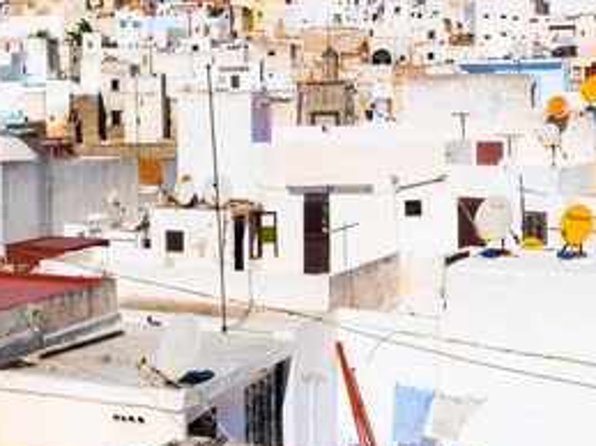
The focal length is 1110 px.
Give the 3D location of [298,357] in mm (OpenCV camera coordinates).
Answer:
(-1, 1667, 13750)

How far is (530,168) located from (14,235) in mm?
10328

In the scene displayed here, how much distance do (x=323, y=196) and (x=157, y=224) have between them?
9.24ft

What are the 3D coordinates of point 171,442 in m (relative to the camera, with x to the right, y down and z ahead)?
(-1.17, 2.03, 10.14)

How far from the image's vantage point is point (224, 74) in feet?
182

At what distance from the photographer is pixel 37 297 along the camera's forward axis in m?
12.5

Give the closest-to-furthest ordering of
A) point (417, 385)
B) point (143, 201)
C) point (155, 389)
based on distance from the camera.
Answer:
point (155, 389)
point (417, 385)
point (143, 201)

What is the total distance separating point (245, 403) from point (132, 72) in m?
43.9

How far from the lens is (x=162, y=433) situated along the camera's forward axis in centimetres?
1062

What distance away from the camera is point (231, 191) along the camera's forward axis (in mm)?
20372

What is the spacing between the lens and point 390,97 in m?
53.8

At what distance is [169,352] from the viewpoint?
10.9 metres

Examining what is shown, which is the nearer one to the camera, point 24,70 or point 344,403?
point 344,403

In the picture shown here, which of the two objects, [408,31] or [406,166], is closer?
[406,166]

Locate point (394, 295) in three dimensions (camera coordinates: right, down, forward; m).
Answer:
(1.57, 1.19, 18.29)

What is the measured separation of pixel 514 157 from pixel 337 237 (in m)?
7.07

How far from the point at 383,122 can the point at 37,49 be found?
40.3m

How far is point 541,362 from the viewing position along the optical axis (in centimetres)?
1370

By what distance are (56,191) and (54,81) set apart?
32.9 m

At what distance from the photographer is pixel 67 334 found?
12.9 metres

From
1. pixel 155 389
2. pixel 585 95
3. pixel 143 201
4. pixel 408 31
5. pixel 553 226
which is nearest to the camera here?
pixel 155 389

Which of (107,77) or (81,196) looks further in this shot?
(107,77)

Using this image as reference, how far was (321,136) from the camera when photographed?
74.0 ft
